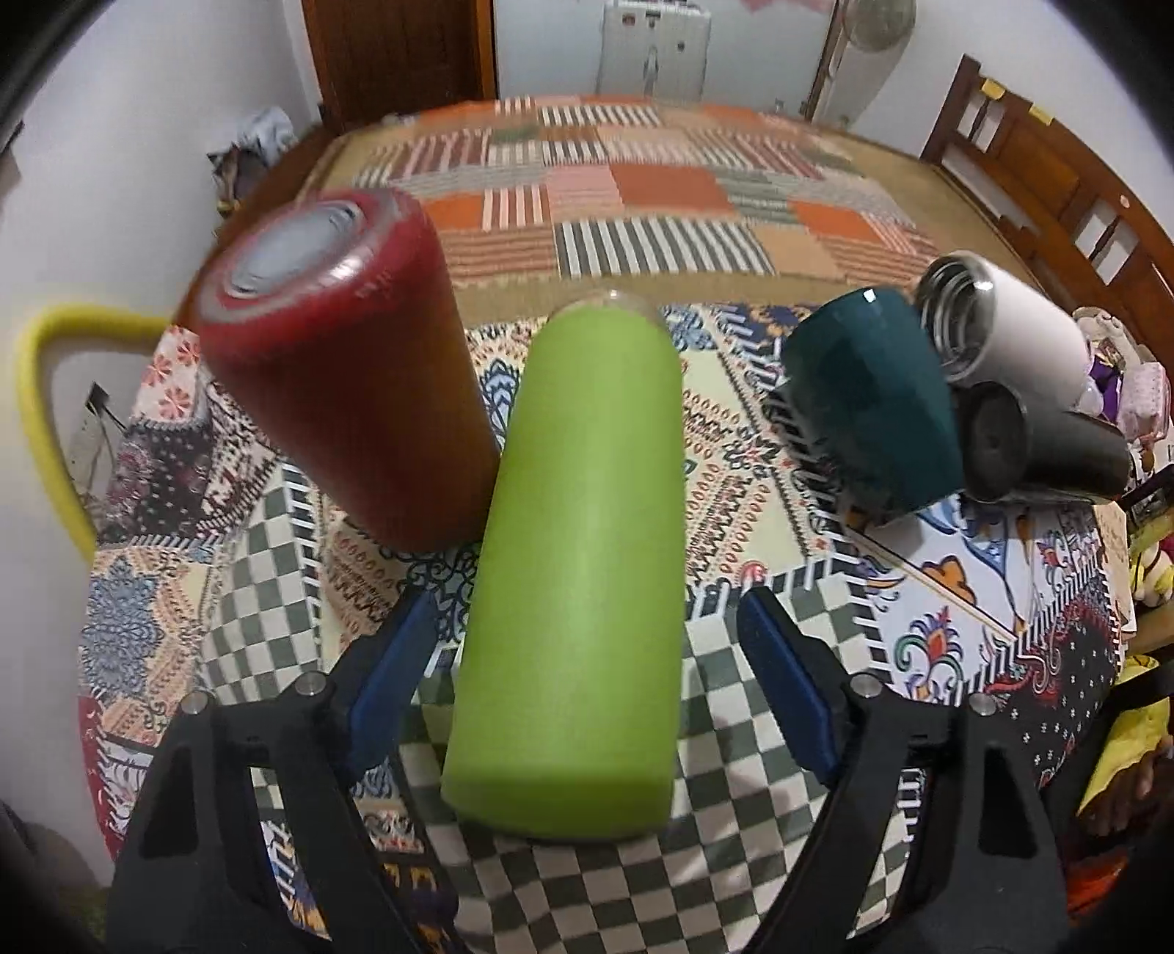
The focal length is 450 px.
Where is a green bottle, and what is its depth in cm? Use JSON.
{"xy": [579, 558], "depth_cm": 10.5}
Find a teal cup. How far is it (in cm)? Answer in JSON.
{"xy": [874, 397], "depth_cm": 14.6}
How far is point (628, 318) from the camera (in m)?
0.147
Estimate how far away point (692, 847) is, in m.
0.117
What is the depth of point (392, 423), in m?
0.091
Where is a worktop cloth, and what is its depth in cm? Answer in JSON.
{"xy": [734, 456], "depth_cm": 19.2}
